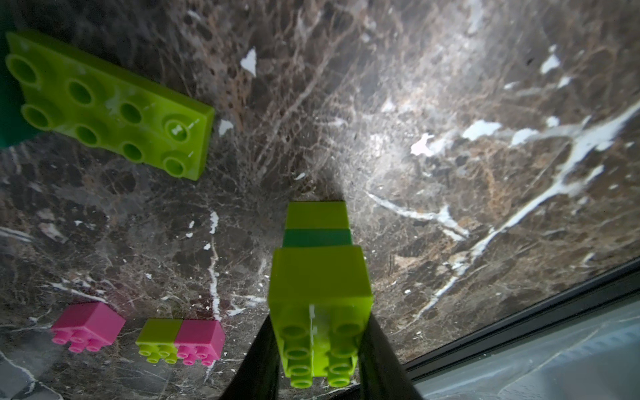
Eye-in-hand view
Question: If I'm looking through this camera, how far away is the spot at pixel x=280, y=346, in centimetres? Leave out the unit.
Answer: 7.9

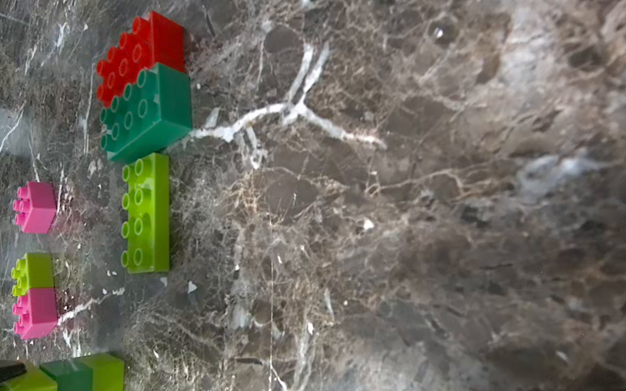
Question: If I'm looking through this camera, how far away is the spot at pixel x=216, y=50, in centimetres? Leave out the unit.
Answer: 20.6

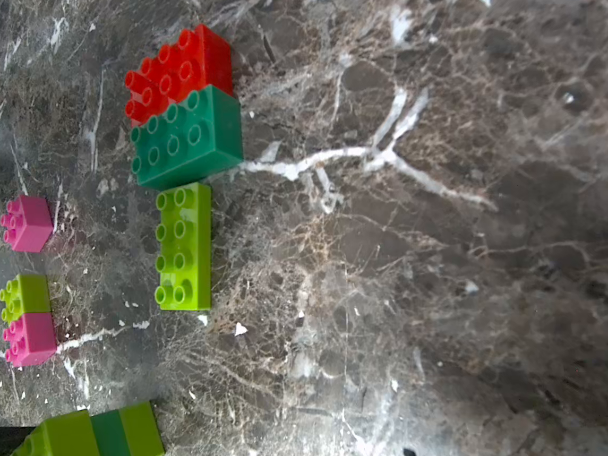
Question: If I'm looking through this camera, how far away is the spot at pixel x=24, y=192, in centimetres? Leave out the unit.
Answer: 35.1

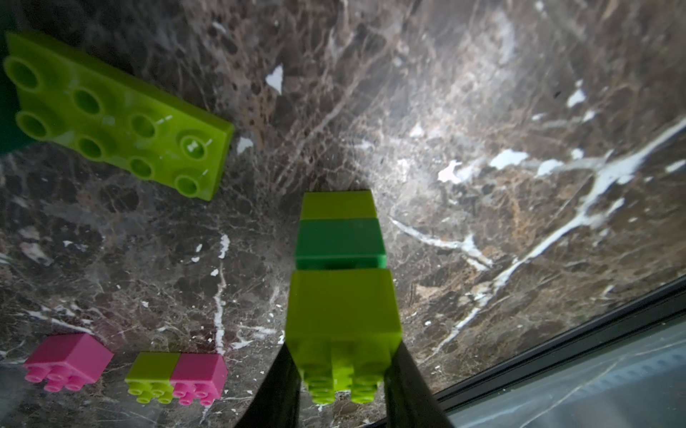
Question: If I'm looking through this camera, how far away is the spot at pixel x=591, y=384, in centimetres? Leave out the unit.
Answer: 23.3

